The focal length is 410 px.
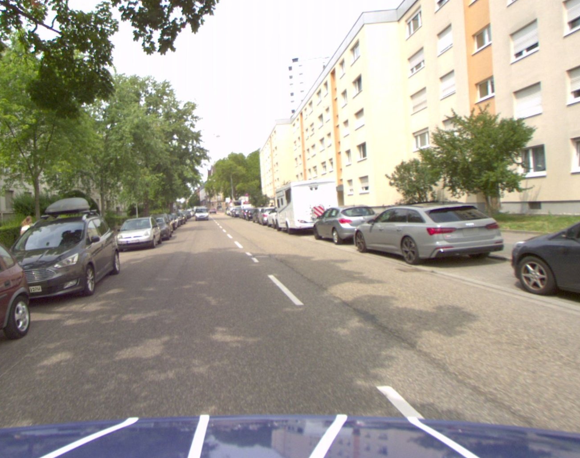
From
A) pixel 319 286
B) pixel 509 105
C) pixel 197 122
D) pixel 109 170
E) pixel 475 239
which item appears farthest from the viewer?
pixel 197 122

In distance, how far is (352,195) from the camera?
3933 cm

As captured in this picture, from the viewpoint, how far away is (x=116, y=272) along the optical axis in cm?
1006

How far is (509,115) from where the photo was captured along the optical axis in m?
22.3

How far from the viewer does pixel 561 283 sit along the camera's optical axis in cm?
674

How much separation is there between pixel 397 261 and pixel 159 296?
7.28m

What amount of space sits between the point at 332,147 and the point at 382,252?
34036 mm

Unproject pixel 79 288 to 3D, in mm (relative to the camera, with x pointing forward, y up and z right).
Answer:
(6938, -1116, -3947)

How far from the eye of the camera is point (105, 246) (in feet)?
29.6

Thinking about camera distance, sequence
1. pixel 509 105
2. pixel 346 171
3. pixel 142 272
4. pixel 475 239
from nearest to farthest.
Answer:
pixel 475 239
pixel 142 272
pixel 509 105
pixel 346 171

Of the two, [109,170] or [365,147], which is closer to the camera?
[109,170]

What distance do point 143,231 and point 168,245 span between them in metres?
2.38

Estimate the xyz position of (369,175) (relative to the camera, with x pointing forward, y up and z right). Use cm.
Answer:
(3445, 432, 586)

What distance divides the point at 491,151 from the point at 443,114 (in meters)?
11.0

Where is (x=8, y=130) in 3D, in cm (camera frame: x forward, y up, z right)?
(1455, 406, -1160)

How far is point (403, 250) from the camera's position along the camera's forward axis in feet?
36.0

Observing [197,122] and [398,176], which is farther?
[197,122]

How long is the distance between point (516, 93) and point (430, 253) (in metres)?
15.5

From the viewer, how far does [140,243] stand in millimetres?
16502

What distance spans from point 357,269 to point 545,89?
14.6 m

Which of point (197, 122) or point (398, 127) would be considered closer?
point (398, 127)

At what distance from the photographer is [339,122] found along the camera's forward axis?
43.5 metres

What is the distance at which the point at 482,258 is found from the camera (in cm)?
995
